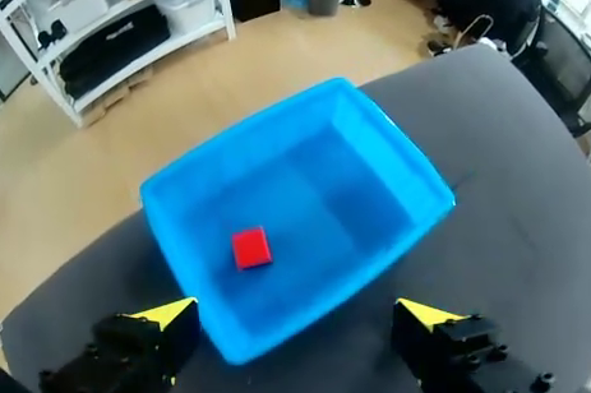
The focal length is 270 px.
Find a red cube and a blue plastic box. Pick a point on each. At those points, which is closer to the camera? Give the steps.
Red cube: pixel (250, 246), depth ≈ 22.5 cm
Blue plastic box: pixel (365, 206), depth ≈ 27.3 cm
Comparison: 22.5 < 27.3
Closer: red cube
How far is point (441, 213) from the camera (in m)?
0.198
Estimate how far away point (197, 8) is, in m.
1.135
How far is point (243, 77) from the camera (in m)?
1.288
